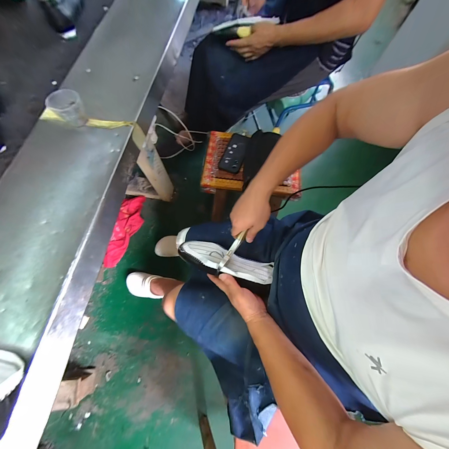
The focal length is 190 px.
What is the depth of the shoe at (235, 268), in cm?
46.6
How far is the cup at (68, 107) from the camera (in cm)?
42.8
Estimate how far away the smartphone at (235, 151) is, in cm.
71.1
